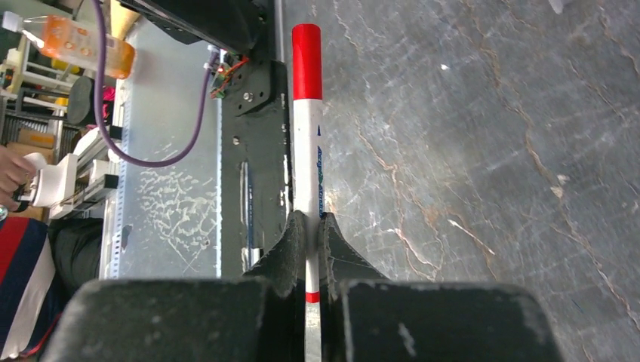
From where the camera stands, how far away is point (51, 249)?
843 millimetres

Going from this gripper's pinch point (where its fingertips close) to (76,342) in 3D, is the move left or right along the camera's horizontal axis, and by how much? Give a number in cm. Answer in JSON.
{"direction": "left", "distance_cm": 2.1}

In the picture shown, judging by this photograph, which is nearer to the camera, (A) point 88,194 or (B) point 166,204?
(B) point 166,204

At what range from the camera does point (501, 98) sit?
20.4 cm

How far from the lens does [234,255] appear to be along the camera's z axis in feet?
1.199

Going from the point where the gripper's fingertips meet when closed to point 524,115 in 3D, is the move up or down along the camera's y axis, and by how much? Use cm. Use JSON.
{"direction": "up", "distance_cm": 5.7}

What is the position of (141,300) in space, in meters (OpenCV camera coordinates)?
(-0.018, 0.012, 0.033)

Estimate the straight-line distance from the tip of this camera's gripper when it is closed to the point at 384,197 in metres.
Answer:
0.114

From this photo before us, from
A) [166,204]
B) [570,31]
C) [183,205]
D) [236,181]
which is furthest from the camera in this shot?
[166,204]

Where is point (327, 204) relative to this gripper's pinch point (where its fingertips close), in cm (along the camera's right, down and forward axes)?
(0.9, 0.3, 13.9)

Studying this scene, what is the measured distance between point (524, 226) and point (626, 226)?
0.141 feet

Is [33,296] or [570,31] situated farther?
[33,296]

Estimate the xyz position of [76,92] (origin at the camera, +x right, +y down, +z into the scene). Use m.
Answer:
(-1.536, -0.570, 2.052)

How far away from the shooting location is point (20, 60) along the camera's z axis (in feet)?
10.302

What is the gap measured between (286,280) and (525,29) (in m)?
0.218

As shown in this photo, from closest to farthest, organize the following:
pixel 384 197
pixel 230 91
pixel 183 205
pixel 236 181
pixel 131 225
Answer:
pixel 384 197
pixel 236 181
pixel 230 91
pixel 183 205
pixel 131 225

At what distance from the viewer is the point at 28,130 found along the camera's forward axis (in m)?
2.848

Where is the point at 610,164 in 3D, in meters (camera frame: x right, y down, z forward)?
(0.149, -0.009, 0.165)

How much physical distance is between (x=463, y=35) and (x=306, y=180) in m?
0.169

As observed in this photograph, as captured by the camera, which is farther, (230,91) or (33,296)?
(33,296)

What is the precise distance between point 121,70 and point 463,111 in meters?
0.714

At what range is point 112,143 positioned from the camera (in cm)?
34.5

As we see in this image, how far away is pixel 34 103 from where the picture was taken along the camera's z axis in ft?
9.265

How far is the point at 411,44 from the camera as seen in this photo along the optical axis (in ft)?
0.826

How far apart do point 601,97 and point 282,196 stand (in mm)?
250

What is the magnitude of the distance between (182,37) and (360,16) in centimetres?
18.3

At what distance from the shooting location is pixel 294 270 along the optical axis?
3.28 inches
